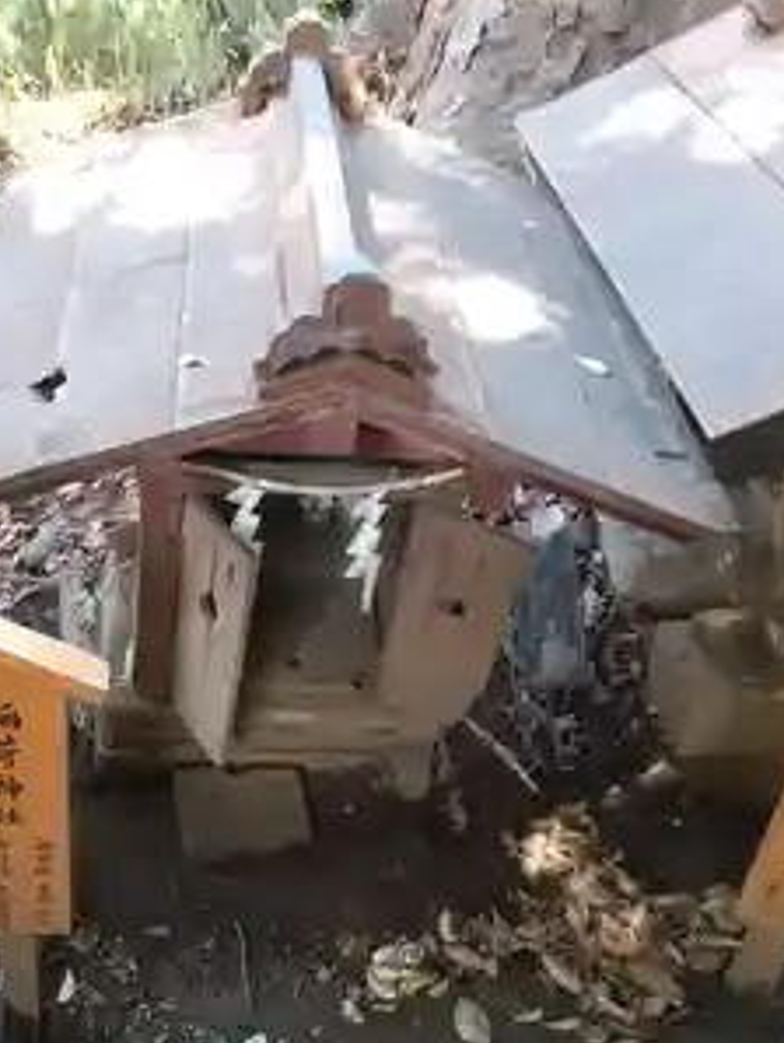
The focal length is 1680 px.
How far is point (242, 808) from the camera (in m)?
2.504
